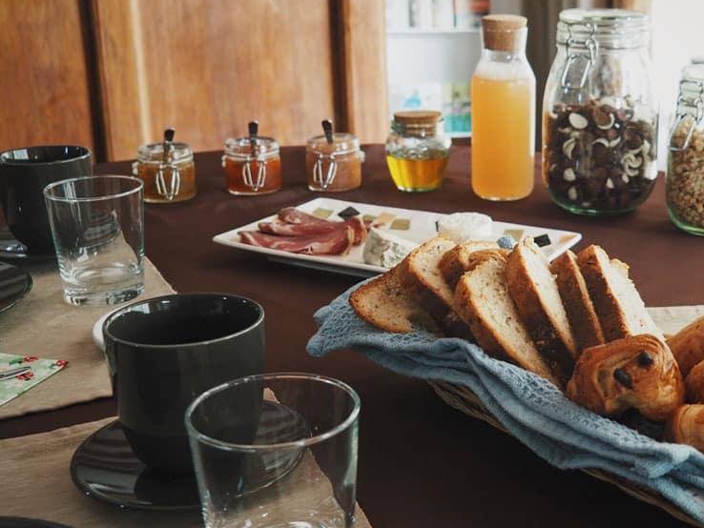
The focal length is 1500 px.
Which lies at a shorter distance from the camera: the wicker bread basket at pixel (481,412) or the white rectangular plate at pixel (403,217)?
The wicker bread basket.

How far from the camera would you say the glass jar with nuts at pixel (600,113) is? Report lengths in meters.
1.47 meters.

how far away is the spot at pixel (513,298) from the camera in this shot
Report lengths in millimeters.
1055 millimeters.

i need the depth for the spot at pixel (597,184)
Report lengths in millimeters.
1496 millimeters.

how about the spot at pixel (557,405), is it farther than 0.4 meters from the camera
Yes.

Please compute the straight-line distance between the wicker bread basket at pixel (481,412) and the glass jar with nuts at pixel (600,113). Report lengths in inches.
20 inches.

